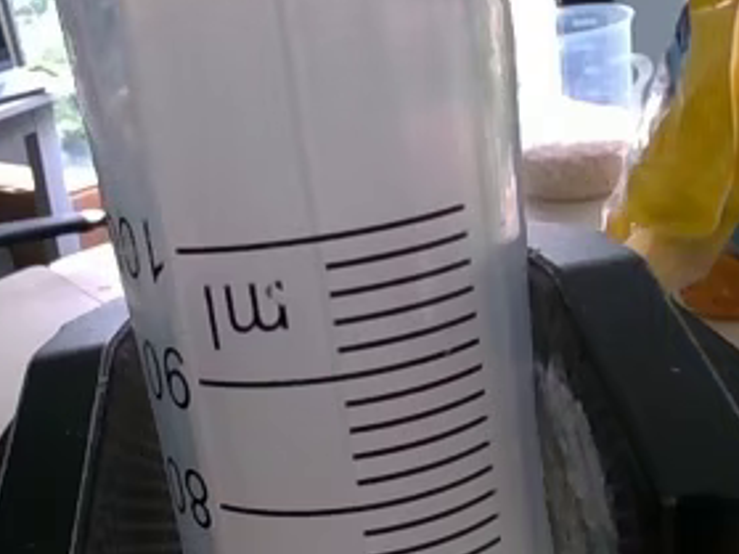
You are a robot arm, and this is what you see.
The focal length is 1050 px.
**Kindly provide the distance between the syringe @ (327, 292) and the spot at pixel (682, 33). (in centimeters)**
30.8 cm

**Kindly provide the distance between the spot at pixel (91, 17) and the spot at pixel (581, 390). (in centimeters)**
4.4 cm

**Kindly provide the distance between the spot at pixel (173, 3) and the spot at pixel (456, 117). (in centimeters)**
2.1 cm

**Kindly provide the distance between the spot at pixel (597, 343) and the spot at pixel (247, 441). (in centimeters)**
2.6 cm

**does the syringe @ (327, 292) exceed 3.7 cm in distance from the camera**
yep

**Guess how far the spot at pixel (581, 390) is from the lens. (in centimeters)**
7.5 cm

